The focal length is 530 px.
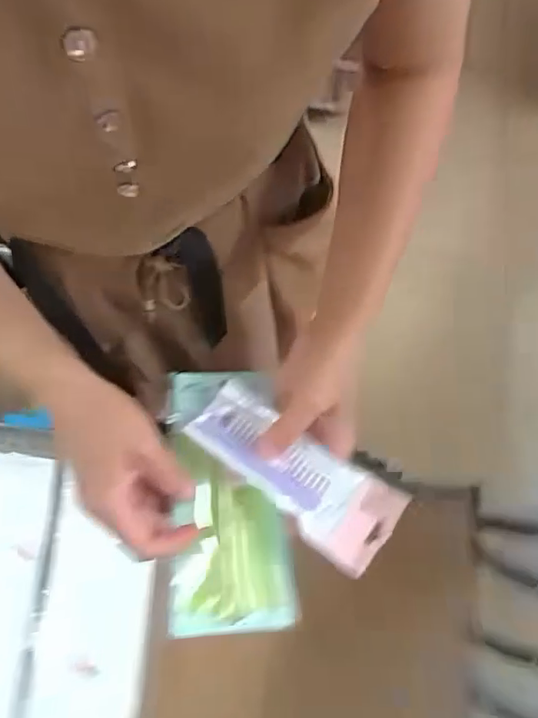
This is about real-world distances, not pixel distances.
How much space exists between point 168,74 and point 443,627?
0.525 m

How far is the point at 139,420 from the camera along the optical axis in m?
0.342

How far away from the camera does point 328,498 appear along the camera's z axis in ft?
1.123

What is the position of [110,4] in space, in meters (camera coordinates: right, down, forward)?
(-0.059, -0.131, 0.195)

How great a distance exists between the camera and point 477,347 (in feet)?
4.117

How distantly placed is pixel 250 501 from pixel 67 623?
29.7cm

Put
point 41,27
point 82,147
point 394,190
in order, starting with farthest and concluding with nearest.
point 394,190, point 82,147, point 41,27

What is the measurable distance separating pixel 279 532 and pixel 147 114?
26.4cm

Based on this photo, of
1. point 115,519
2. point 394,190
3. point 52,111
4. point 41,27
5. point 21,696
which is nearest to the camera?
point 41,27

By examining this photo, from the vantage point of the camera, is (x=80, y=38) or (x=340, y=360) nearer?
(x=80, y=38)

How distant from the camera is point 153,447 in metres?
0.337

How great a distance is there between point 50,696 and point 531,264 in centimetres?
199.0

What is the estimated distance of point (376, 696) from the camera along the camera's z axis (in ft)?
1.682

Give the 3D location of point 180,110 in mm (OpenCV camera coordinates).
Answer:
(-41, -114, 241)

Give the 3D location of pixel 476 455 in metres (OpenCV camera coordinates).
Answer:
(0.469, 0.219, 1.192)

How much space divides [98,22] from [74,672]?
549mm

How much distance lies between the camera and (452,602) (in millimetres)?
517

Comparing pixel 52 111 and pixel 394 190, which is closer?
pixel 52 111

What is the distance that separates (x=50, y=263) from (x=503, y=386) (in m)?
1.102

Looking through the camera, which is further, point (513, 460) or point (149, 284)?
point (513, 460)

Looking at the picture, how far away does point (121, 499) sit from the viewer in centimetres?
32.9

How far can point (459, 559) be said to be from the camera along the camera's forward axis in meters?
0.529

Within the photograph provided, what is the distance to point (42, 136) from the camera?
237mm
